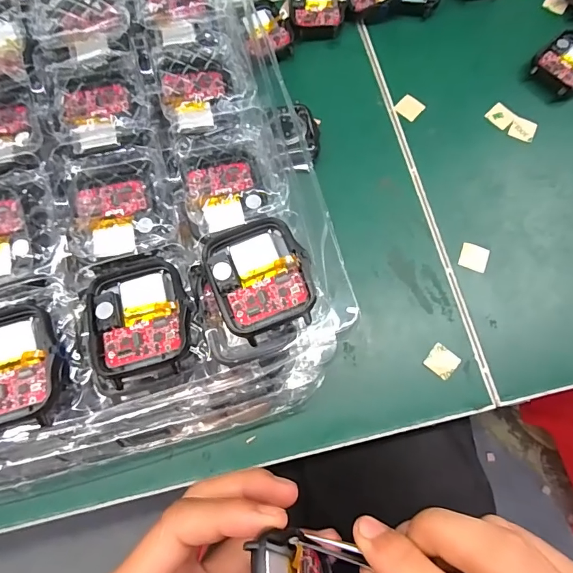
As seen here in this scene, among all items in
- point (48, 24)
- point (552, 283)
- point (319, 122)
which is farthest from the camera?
point (319, 122)

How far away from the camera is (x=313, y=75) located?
0.277 meters

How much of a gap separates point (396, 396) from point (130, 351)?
0.456 ft

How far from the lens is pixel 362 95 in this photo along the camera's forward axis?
0.275m

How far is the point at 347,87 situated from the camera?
27.7 cm

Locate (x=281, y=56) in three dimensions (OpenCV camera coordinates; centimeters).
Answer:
(-0.3, -15.3, 27.6)

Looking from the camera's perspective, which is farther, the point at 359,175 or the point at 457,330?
the point at 359,175

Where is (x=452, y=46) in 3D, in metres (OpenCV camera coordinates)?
(0.114, -0.165, 0.286)

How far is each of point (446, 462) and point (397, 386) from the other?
0.116 m

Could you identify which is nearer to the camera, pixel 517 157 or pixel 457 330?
pixel 457 330

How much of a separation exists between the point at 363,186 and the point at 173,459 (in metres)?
0.188

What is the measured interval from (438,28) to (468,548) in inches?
12.21

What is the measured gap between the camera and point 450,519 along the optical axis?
0.161m

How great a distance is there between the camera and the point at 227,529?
0.167 meters

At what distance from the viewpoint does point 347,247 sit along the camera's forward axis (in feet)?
0.804

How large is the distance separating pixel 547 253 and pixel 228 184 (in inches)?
7.43

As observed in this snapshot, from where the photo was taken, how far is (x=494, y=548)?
147 millimetres

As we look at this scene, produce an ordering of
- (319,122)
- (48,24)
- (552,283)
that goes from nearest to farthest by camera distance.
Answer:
1. (48,24)
2. (552,283)
3. (319,122)

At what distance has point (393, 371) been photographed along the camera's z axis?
0.745ft

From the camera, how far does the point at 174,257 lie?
182mm

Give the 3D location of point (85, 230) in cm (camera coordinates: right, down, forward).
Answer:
(-8.8, -2.5, 18.3)

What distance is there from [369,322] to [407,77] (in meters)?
0.171

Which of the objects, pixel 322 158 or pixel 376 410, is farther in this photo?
pixel 322 158
